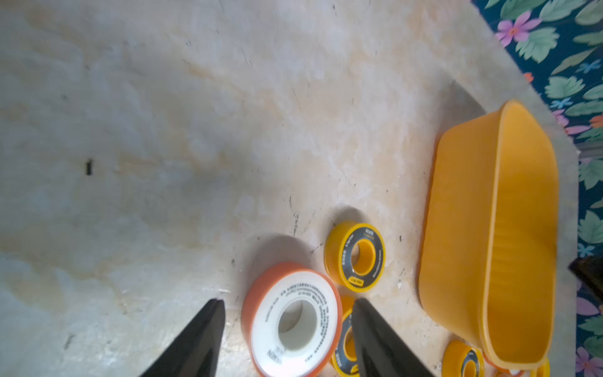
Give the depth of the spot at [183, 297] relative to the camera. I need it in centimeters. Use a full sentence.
The spot at [183, 297] appears at a camera distance of 13.5 centimeters.
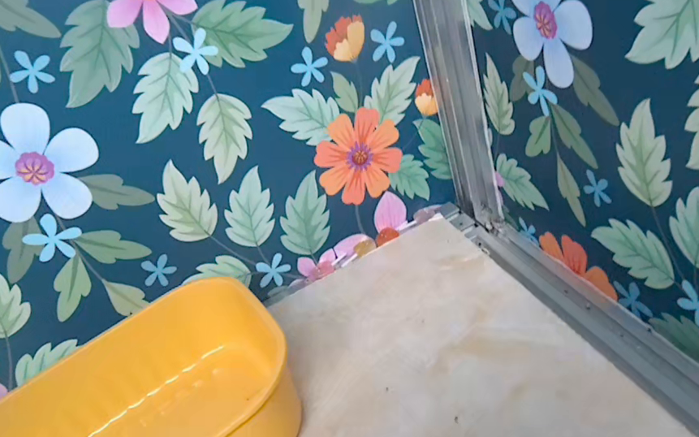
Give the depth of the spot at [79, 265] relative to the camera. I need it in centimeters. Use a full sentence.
The spot at [79, 265] appears at a camera distance of 46.7 centimeters.
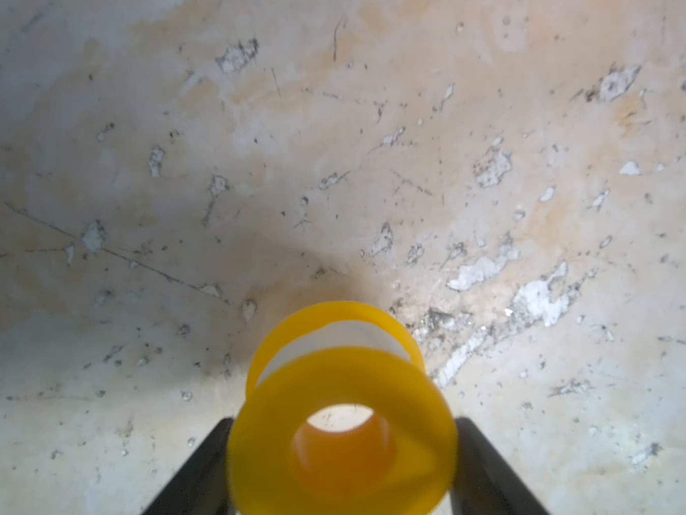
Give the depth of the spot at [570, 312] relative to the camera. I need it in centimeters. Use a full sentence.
The spot at [570, 312] appears at a camera distance of 14.0 centimeters.
